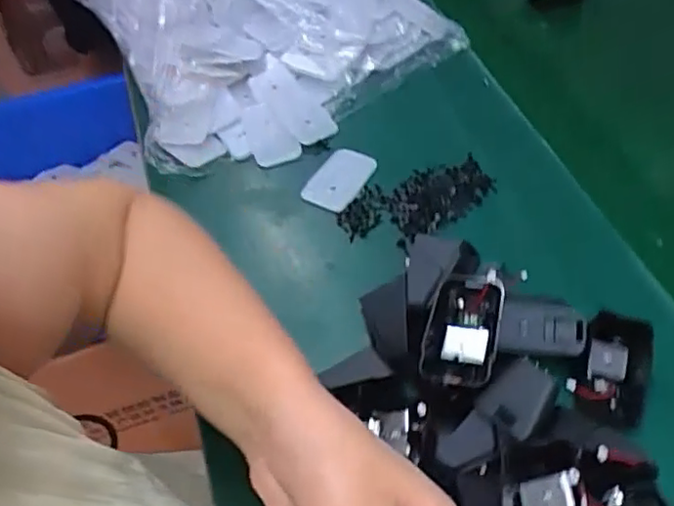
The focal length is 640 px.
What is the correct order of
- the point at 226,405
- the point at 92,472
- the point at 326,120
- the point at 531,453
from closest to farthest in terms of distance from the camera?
the point at 92,472 < the point at 226,405 < the point at 531,453 < the point at 326,120

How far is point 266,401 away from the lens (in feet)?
0.845

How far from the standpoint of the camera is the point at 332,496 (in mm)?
222

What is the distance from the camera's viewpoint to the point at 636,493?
31.6cm

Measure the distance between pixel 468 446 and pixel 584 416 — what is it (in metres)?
0.083

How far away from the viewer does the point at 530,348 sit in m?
0.398

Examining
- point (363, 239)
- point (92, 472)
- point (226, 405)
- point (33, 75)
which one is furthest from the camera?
point (33, 75)

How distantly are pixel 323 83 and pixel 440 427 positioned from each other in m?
0.380

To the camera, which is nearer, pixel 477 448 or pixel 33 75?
pixel 477 448

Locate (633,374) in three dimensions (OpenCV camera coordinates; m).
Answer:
(0.195, 0.080, 0.399)

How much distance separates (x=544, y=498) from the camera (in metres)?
0.338

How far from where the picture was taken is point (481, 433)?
0.364 meters

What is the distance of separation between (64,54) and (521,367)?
195.1 cm

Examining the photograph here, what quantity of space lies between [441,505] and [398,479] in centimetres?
2.1

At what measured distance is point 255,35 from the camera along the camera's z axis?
0.669m

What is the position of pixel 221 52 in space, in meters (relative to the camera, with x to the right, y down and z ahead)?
(-0.112, -0.197, 0.647)

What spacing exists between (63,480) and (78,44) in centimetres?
125.2

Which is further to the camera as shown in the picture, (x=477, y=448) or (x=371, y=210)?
(x=371, y=210)

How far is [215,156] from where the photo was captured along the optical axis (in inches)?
23.95

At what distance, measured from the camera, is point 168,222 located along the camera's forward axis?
361mm

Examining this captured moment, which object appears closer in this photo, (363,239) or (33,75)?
(363,239)

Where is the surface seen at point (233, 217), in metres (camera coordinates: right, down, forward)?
(-0.088, -0.031, 0.569)

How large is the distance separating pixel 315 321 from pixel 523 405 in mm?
182
